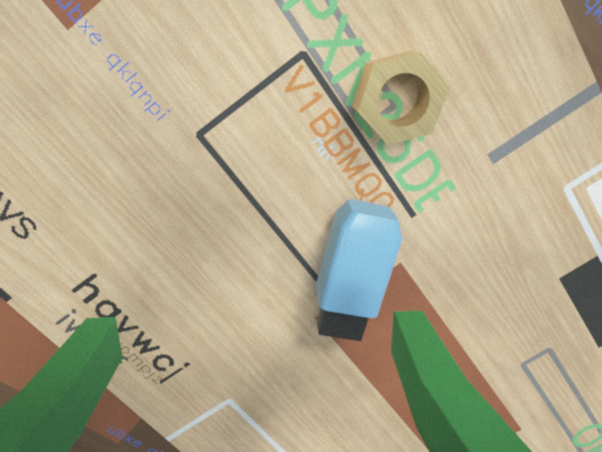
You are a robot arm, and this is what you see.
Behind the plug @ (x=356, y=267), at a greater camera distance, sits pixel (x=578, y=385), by 5.1 centimetres.
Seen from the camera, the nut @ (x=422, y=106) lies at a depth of 15.5 centimetres.
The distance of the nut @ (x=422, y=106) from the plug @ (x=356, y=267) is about 5.8 centimetres.
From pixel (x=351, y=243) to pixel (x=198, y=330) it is 7.7 centimetres.
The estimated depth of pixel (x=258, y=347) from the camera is 19.8 centimetres.
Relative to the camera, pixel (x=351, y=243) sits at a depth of 16.0 centimetres.
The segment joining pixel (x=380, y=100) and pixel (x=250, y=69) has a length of 4.5 centimetres.
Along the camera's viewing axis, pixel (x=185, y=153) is 16.5 centimetres out.
